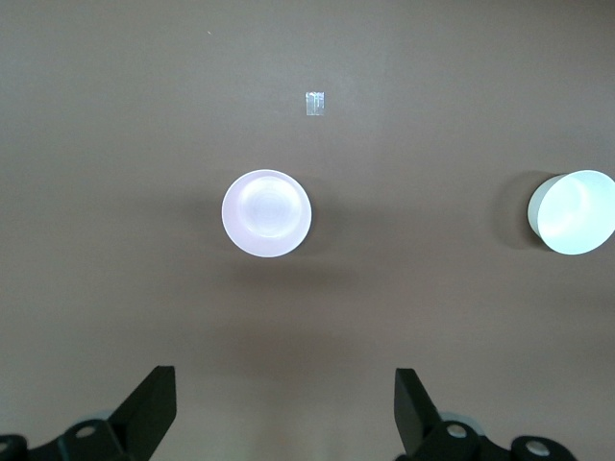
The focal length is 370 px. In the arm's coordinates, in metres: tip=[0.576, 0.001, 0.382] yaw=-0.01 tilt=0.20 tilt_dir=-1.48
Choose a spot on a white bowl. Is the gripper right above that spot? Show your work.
White bowl: pixel (265, 204)
Going straight down, the gripper lands at: (297, 203)
Offset right in the picture ≈ -0.045 m
Offset up in the picture ≈ 0.000 m
Picture right, in the arm's axes = (cos(yaw), sin(yaw)) = (cos(-0.01), sin(-0.01)) = (1.000, -0.010)
Picture up, in the arm's axes = (-sin(yaw), cos(yaw)) = (0.010, 1.000)
Move = offset right × picture right + offset up × picture up = -0.045 × (1.000, -0.010) + 0.000 × (0.010, 1.000) = (-0.045, 0.000) m
New position = tip + move = (0.576, 0.001) + (-0.045, 0.000) = (0.531, 0.001) m
Length of the move = √((-0.045)² + 0.000²) = 0.045 m
Lined up (within 0.02 m)? 0.045 ≥ 0.02, so no
